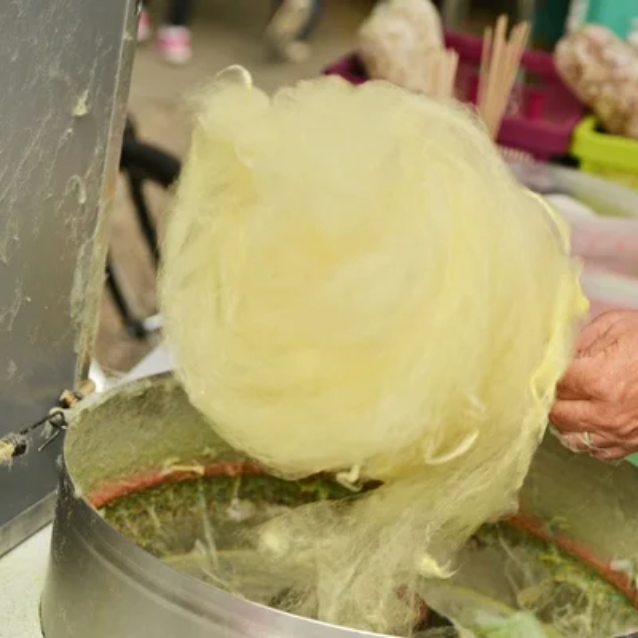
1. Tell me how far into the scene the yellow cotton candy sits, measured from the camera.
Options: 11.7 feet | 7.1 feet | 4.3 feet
4.3 feet
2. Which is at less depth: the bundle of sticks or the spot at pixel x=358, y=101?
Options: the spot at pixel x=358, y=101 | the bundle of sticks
the spot at pixel x=358, y=101
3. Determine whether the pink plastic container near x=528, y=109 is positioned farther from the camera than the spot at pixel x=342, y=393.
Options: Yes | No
Yes
